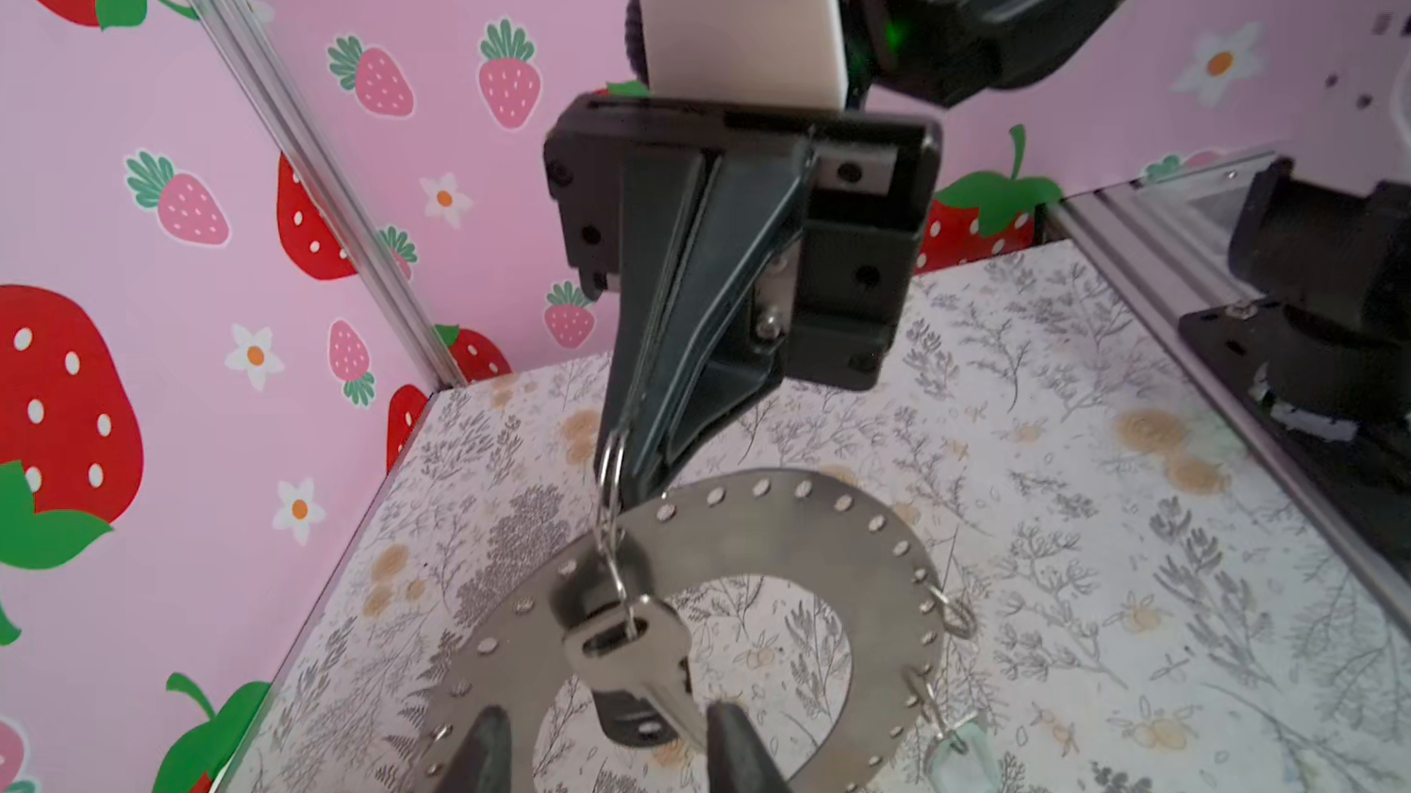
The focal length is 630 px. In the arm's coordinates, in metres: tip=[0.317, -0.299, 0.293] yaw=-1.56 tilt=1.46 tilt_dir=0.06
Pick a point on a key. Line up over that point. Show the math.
Key: at (631, 649)
Going straight down, the gripper lands: below the picture
Error right in the picture ≈ -0.001 m
Error up in the picture ≈ 0.023 m
Picture right, in the arm's axes = (cos(yaw), sin(yaw)) = (cos(-1.56), sin(-1.56)) = (0.011, -1.000)
Picture up, in the arm's axes = (-sin(yaw), cos(yaw)) = (1.000, 0.011)
Move = error right · picture right + error up · picture up = -0.001 · (0.011, -1.000) + 0.023 · (1.000, 0.011) = (0.023, 0.001) m
Target = tip + move = (0.317, -0.299) + (0.023, 0.001) = (0.340, -0.298) m
Distance to move = √(0.023² + 0.001²) = 0.023 m
Lined up before the move (within 0.02 m)? 0.023 ≥ 0.02, so no
